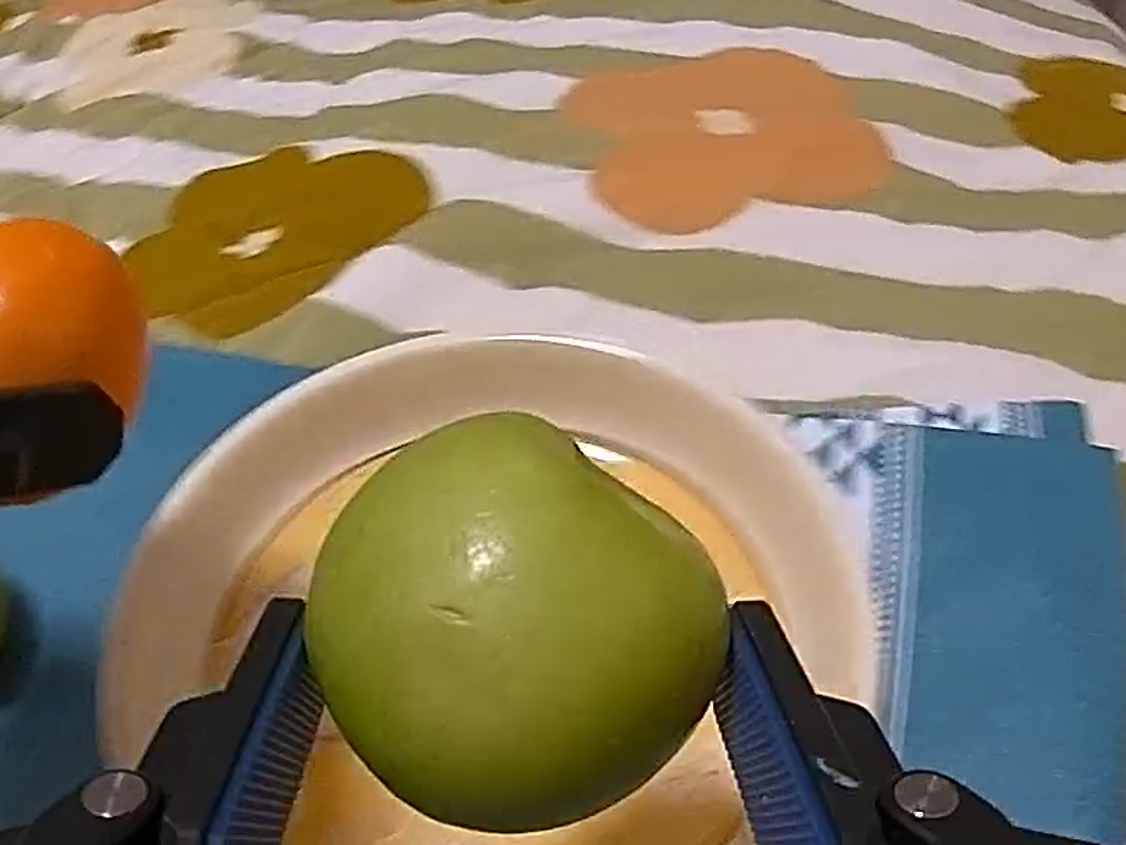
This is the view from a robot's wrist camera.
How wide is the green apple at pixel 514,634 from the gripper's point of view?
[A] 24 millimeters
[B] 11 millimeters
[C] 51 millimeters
[C] 51 millimeters

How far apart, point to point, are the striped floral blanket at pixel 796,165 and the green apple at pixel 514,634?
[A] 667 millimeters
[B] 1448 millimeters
[A] 667 millimeters

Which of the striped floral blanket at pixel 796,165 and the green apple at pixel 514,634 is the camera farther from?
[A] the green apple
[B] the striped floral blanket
[B] the striped floral blanket

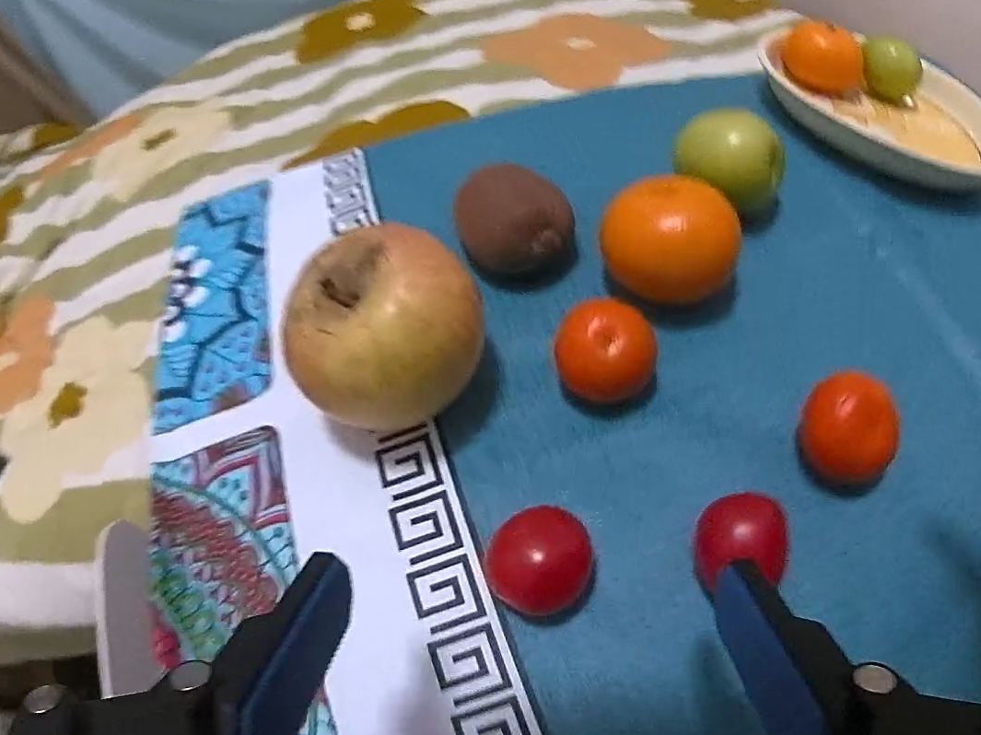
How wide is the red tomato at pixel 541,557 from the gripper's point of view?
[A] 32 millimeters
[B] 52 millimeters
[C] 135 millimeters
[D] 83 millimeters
[A] 32 millimeters

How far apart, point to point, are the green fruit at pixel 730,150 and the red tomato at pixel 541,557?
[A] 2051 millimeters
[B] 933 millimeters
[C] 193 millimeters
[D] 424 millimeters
[C] 193 millimeters

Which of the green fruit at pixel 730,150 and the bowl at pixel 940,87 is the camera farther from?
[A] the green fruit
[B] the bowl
[B] the bowl

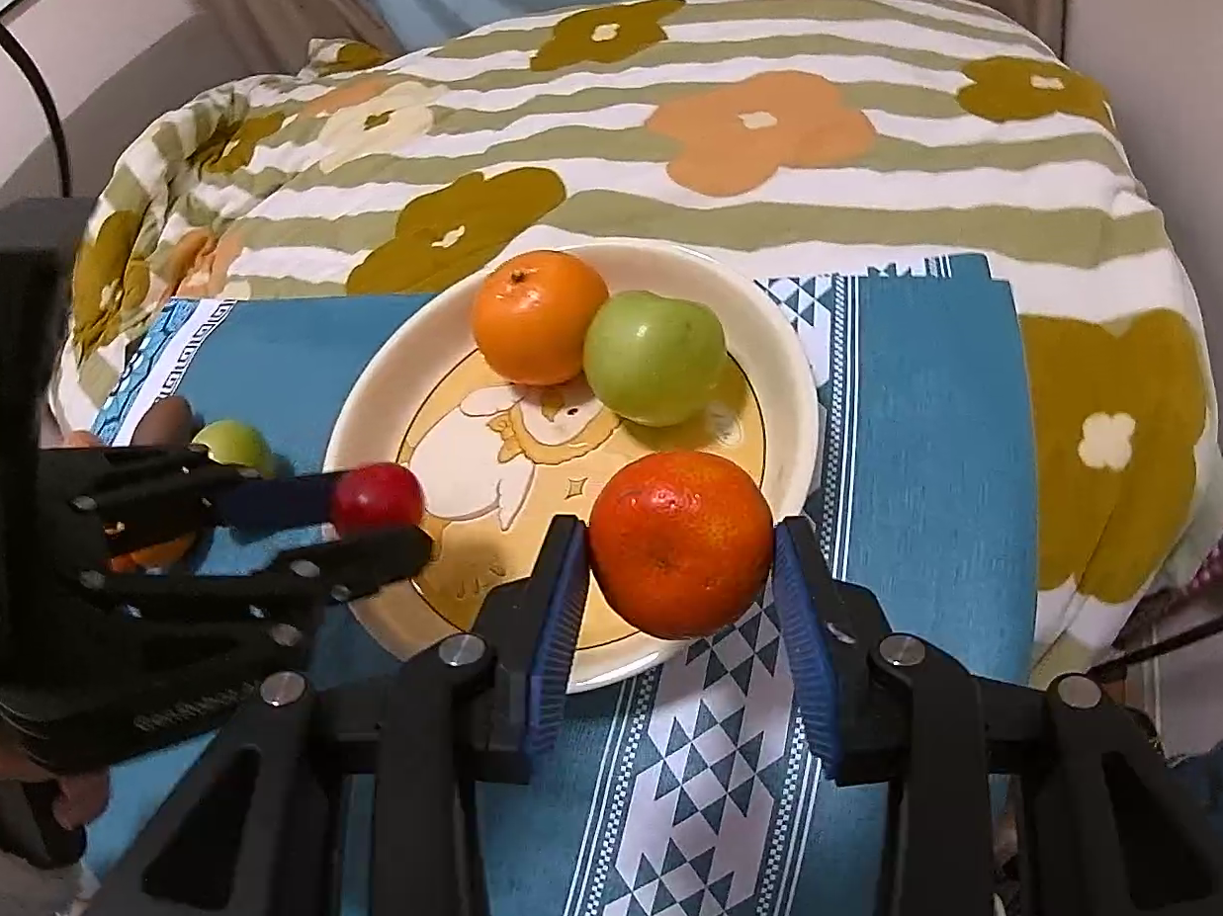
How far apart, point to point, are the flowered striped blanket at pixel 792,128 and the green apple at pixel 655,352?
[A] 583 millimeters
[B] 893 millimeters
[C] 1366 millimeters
[A] 583 millimeters

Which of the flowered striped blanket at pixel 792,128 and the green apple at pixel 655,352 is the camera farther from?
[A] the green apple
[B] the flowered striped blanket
[B] the flowered striped blanket

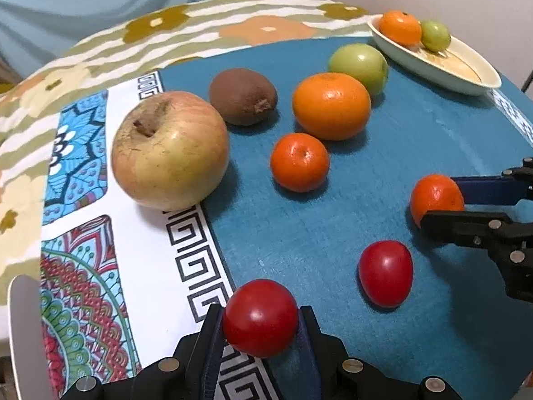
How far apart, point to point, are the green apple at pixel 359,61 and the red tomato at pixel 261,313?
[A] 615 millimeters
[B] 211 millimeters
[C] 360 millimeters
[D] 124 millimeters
[B] 211 millimeters

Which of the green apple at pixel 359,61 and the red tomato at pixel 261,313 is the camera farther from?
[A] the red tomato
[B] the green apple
[B] the green apple

